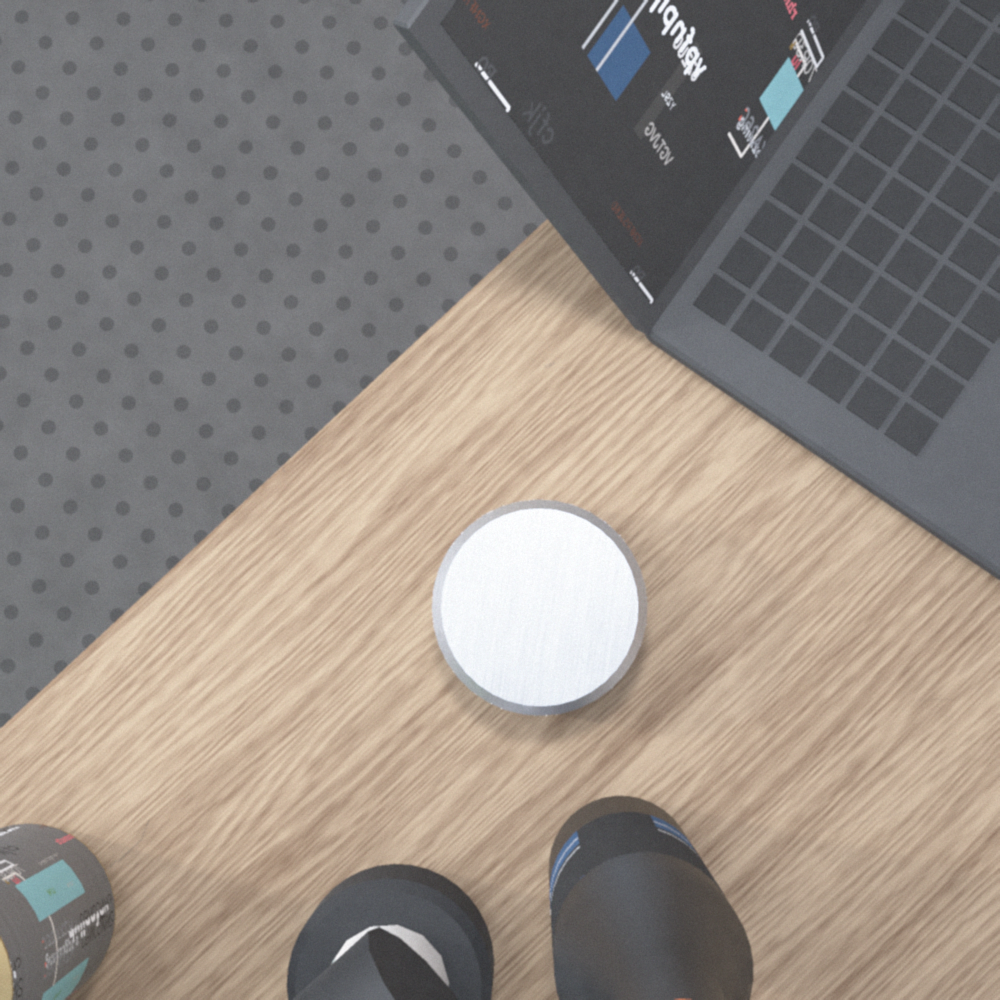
Distance (the spot at (x=333, y=591), the can located at (x=539, y=607)) - 0.09 metres
range to the spot at (x=601, y=869) - 0.39 metres
camera depth of the can located at (x=539, y=607) - 0.49 metres
the spot at (x=19, y=528) to the spot at (x=601, y=869) straight line - 1.04 metres
depth at the spot at (x=19, y=528) - 1.28 metres
less depth (the spot at (x=960, y=831) vs the spot at (x=624, y=78)) - the spot at (x=624, y=78)
depth to the spot at (x=333, y=591) - 0.52 metres
